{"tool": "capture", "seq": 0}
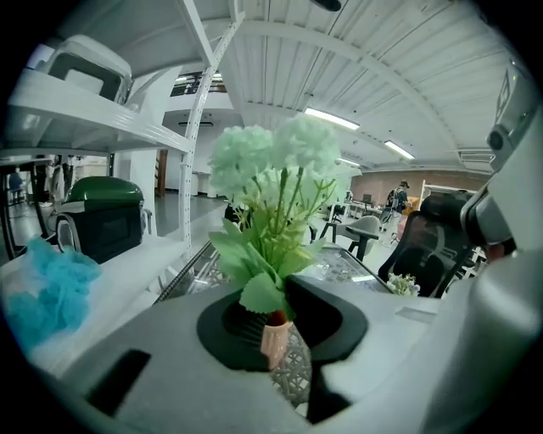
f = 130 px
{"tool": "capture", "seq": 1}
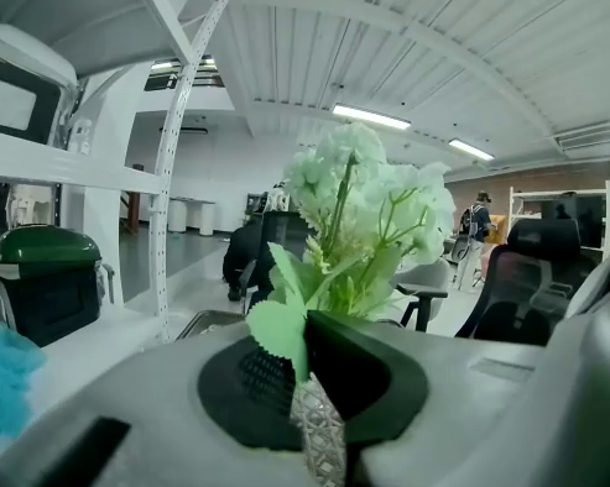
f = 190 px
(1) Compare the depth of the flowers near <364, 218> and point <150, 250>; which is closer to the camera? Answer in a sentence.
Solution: For the flowers near <364, 218> versus point <150, 250>, closer to the camera is the flowers near <364, 218>.
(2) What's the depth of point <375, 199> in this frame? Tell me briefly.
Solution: Point <375, 199> sits 0.11 meters from the camera.
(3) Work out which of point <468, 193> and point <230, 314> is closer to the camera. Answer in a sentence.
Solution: Between point <230, 314> and point <468, 193>, the nearer to the camera turns out to be point <230, 314>.
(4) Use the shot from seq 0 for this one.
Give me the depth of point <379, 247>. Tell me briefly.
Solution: Point <379, 247> is at a depth of 2.48 meters.
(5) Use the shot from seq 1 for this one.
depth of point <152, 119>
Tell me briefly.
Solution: The image puts point <152, 119> at a depth of 3.08 meters.
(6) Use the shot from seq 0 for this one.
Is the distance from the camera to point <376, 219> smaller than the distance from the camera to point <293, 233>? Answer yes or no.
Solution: No
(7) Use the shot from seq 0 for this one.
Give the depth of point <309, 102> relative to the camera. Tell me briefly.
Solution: Measured from the camera, point <309, 102> is 2.21 meters away.
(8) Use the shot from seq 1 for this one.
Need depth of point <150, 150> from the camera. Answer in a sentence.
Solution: From where the picture was taken, point <150, 150> is about 3.21 meters away.
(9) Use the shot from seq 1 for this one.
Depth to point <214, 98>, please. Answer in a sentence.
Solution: As far as I can tell, point <214, 98> is 2.57 meters from the camera.
